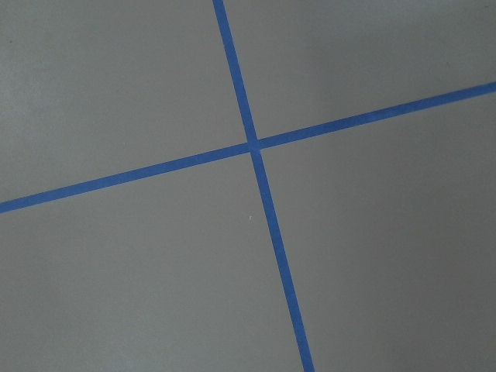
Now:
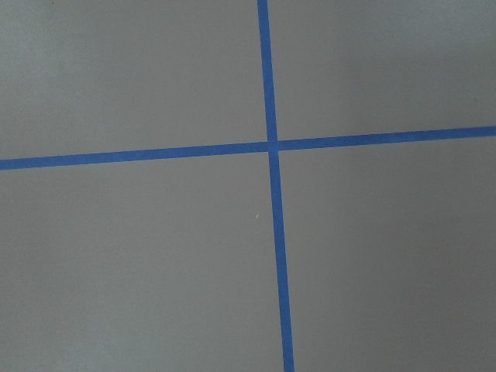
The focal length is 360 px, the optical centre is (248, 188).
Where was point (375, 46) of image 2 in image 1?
[338, 29]
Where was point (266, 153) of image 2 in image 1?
[249, 154]
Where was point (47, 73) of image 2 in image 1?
[18, 112]
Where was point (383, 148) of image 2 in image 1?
[363, 129]
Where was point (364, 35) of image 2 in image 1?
[326, 19]
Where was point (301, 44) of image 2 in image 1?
[264, 39]
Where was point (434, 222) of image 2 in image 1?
[427, 193]
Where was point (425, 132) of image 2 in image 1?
[403, 105]
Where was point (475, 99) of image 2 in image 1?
[447, 64]
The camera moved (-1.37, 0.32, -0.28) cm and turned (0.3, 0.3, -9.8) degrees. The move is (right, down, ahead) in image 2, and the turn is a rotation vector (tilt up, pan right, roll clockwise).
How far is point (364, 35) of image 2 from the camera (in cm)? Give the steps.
In image 1: (326, 19)
Lens distortion: small
Without the rotation = (326, 19) rotated by (-0.3, -0.3, 9.8) degrees = (351, 37)
Parallax in x = 351 − 364 = -13 px
Pixels from centre = 351 − 248 = 103 px
Depth = (focal length × move right − pixels from centre × move ahead) ÷ parallax = (360 × (-1.37) − 103 × (-0.28)) ÷ (-13) = (-493.2 − (-28.84)) ÷ (-13) = -464.36 ÷ (-13) = 35.7 cm
